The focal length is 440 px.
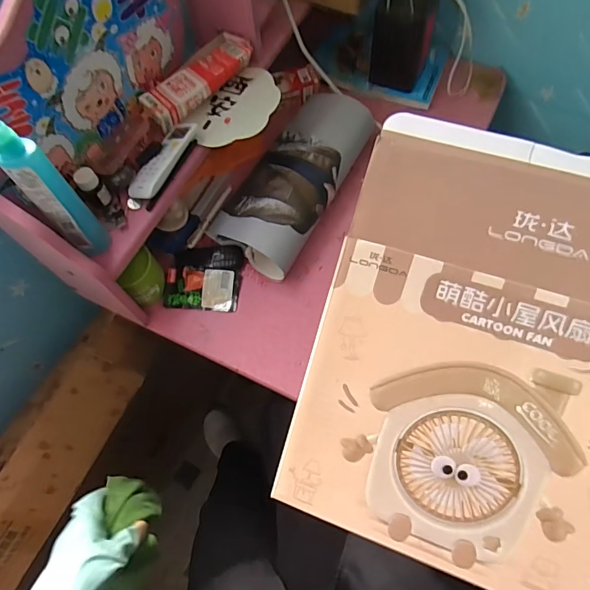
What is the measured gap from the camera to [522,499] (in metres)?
0.237

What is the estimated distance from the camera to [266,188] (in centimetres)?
68.5

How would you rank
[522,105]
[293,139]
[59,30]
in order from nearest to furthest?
[59,30] < [293,139] < [522,105]

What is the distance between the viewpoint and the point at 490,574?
0.243m

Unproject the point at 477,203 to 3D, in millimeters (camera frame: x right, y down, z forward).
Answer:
(95, -48, 226)

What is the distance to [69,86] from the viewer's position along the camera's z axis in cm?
50.9

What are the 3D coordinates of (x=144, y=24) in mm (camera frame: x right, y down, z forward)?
(-199, -358, 578)

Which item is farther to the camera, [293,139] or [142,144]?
[293,139]

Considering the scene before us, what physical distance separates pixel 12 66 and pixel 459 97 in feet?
2.431

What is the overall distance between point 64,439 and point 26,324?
19.9 centimetres

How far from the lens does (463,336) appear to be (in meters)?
0.236

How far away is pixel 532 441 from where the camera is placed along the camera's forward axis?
0.233m

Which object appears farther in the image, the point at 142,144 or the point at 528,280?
the point at 142,144

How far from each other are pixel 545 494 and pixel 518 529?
1.00 inches

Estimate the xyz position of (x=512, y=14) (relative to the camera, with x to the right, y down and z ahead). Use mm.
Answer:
(392, -507, 789)

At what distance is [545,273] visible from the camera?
22.3cm

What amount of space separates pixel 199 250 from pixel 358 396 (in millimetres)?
520

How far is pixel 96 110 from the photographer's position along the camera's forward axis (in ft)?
1.837

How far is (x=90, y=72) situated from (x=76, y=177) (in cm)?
12.6

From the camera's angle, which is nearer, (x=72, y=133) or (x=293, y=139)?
(x=72, y=133)

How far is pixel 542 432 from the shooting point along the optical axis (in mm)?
231

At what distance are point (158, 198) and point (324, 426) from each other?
1.435 feet

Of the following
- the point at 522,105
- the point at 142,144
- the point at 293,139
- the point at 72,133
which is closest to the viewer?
the point at 72,133
